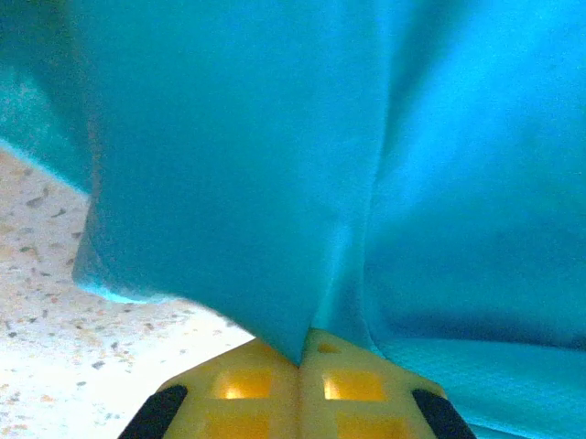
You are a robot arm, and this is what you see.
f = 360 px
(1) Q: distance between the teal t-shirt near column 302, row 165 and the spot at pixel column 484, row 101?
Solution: They're about 6.4 cm apart.
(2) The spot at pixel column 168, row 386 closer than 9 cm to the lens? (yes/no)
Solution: Yes.
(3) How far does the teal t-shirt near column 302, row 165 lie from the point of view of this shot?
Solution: About 10.6 cm from the camera.
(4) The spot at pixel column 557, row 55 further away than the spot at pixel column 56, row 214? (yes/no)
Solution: Yes.
